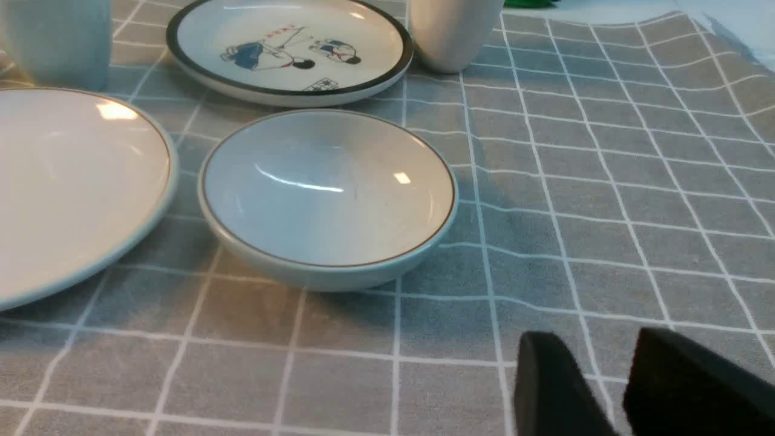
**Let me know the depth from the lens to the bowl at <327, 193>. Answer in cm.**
In camera coordinates, the bowl at <327, 193> has a depth of 32.2cm.

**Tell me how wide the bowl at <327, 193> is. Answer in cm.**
Side to side, the width of the bowl at <327, 193> is about 12.7cm.

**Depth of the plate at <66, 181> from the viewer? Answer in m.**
The plate at <66, 181> sits 0.307m from the camera.

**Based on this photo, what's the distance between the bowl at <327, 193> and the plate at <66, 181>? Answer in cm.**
The bowl at <327, 193> and the plate at <66, 181> sit about 14.4cm from each other.

